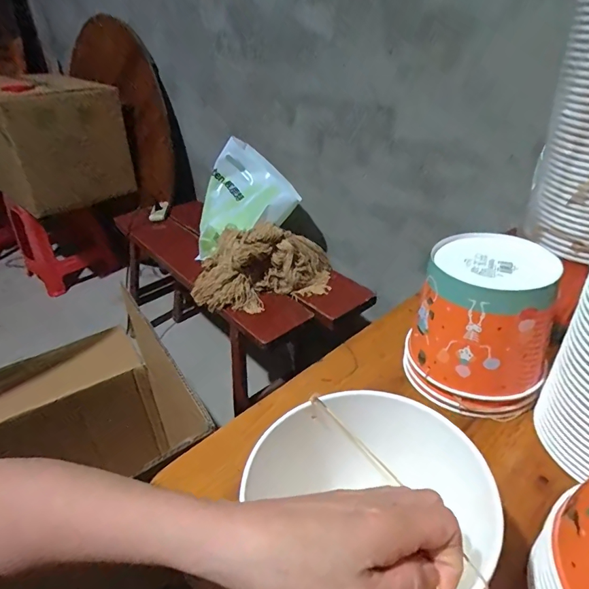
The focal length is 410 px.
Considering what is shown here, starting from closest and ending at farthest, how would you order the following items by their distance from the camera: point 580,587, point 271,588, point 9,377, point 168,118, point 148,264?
point 271,588 < point 580,587 < point 9,377 < point 168,118 < point 148,264

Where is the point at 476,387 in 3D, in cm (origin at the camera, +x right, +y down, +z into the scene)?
(20.1, 10.3, 44.9)

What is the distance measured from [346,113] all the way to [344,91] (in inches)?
2.01

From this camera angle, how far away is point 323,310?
1025 mm

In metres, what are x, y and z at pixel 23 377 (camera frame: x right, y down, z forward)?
(-0.629, 0.192, 0.944)

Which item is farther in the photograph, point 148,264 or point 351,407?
point 148,264

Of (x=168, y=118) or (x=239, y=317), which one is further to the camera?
(x=168, y=118)

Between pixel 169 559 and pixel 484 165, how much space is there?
957mm

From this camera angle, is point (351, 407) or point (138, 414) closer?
point (351, 407)

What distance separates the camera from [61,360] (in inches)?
39.09

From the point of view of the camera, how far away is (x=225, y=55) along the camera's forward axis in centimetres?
135.8

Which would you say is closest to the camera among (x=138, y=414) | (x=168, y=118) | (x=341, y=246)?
(x=138, y=414)

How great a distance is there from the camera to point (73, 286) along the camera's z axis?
6.984 feet

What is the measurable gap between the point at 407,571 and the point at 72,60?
225.2 cm

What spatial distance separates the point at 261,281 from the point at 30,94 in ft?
4.043

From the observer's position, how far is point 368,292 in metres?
1.054

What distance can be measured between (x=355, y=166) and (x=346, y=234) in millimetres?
184

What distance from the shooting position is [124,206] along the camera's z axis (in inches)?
75.55

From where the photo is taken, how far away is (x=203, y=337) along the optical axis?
6.074ft

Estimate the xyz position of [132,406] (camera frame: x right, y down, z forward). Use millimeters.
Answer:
(-409, 283, 1030)

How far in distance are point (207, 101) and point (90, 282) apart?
3.781ft

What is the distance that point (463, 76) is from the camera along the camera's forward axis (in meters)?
0.819

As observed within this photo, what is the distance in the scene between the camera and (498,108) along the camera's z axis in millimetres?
835
